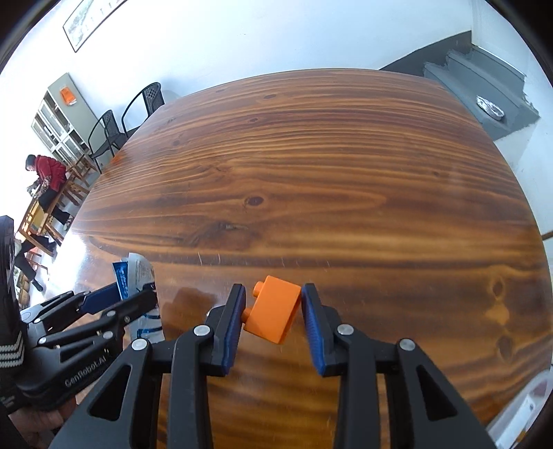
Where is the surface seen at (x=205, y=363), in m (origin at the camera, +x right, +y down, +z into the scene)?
(-0.024, 0.046, 0.064)

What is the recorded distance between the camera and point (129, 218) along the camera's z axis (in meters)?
0.290

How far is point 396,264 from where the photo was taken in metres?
0.165

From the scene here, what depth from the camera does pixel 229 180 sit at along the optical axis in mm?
268

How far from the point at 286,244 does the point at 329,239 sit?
0.041 metres

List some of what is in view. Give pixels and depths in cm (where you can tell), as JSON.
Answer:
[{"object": "pale container", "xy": [518, 411]}, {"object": "orange block", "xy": [275, 312], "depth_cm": 10.2}]

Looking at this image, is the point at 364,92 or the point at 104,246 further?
the point at 364,92

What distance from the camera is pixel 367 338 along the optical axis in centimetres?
6.9

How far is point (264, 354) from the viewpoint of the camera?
0.153 m

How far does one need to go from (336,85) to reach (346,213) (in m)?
0.364

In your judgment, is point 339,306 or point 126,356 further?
point 339,306

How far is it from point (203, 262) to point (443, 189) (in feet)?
0.943

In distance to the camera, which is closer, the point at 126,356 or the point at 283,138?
the point at 126,356

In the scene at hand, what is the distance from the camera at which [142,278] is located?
5.77 inches

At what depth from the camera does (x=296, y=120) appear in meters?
0.314

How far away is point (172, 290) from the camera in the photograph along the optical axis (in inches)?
8.00

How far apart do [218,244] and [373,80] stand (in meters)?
0.510

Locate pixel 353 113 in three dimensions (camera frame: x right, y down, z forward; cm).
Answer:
(13.6, -20.8, 29.6)
